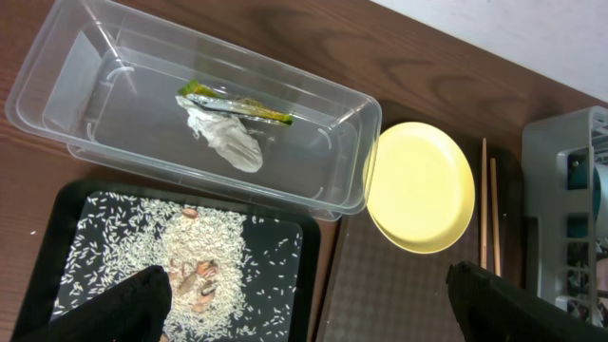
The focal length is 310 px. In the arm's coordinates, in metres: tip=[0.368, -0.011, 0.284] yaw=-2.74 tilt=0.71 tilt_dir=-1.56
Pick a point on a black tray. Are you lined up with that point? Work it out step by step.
Black tray: pixel (41, 294)
Going straight down, the gripper lands at: (228, 244)
Error right in the picture ≈ -0.176 m
Error up in the picture ≈ -0.048 m
Picture right, in the arm's axes = (cos(yaw), sin(yaw)) = (cos(-2.74), sin(-2.74)) = (-0.920, -0.391)
Picture up, in the arm's axes = (-sin(yaw), cos(yaw)) = (0.391, -0.920)
Move = error right × picture right + error up × picture up = -0.176 × (-0.920, -0.391) + (-0.048) × (0.391, -0.920) = (0.143, 0.113) m
Target = tip + move = (0.368, -0.011) + (0.143, 0.113) = (0.511, 0.102) m
Distance to move = √(0.143² + 0.113²) = 0.182 m
Lined up (within 0.02 m)? 0.182 ≥ 0.02, so no
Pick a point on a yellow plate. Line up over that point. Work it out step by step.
Yellow plate: pixel (421, 202)
Going straight down, the gripper lands at: (228, 244)
Error right in the picture ≈ 0.271 m
Error up in the picture ≈ 0.057 m
Picture right, in the arm's axes = (cos(yaw), sin(yaw)) = (cos(-2.74), sin(-2.74)) = (-0.920, -0.391)
Picture up, in the arm's axes = (-sin(yaw), cos(yaw)) = (0.391, -0.920)
Move = error right × picture right + error up × picture up = 0.271 × (-0.920, -0.391) + 0.057 × (0.391, -0.920) = (-0.227, -0.158) m
Target = tip + move = (0.368, -0.011) + (-0.227, -0.158) = (0.141, -0.169) m
Distance to move = √((-0.227)² + (-0.158)²) = 0.277 m
Already lined up (within 0.02 m)? 0.277 ≥ 0.02, so no
